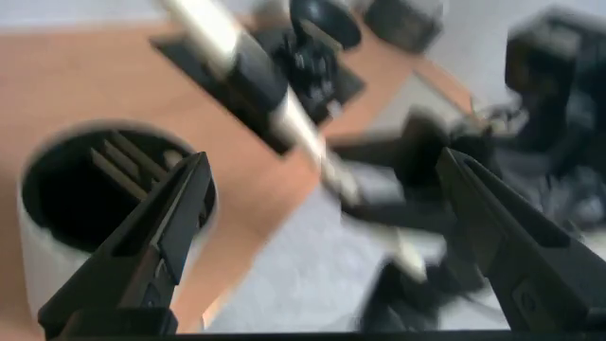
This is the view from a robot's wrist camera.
the point at (152, 21) or the point at (311, 296) in front: The point at (152, 21)
distance camera to the point at (335, 322): 1.35m
camera range to the point at (431, 61): 1.60m
the point at (448, 39) observed depth: 1.52m
